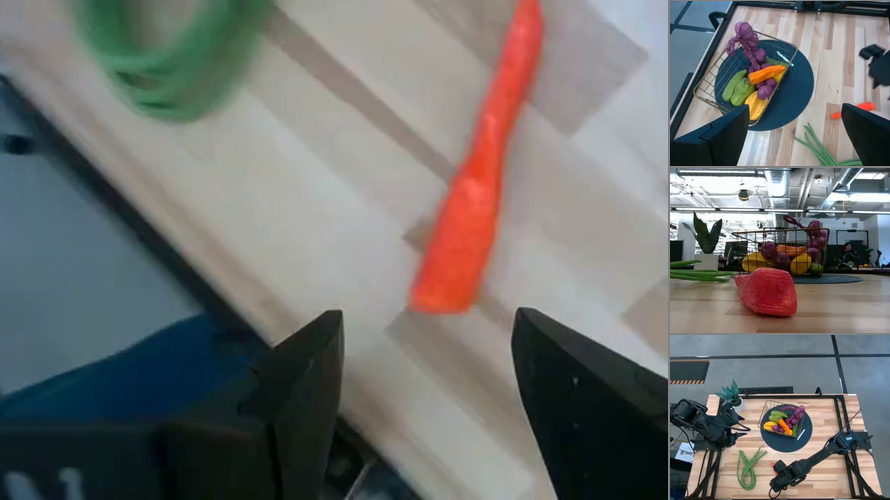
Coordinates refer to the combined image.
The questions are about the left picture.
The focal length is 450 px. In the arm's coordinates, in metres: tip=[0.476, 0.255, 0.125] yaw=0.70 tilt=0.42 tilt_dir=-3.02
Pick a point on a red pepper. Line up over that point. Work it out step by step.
Red pepper: at (476, 195)
Spot straight below the gripper: (495, 259)
Error right in the picture ~ -0.006 m
Error up in the picture ~ 0.031 m
Picture right, in the arm's axes = (cos(yaw), sin(yaw)) = (cos(0.70), sin(0.70)) = (0.765, 0.644)
Picture up, in the arm's axes = (-sin(yaw), cos(yaw)) = (-0.644, 0.765)
Move = error right * picture right + error up * picture up = -0.006 * (0.765, 0.644) + 0.031 * (-0.644, 0.765) = (-0.025, 0.020) m
New position = tip + move = (0.476, 0.255) + (-0.025, 0.020) = (0.451, 0.275) m
Distance to move = sqrt((-0.025)**2 + 0.020**2) = 0.032 m
Already lined up (within 0.02 m)? 0.032 >= 0.02, so no
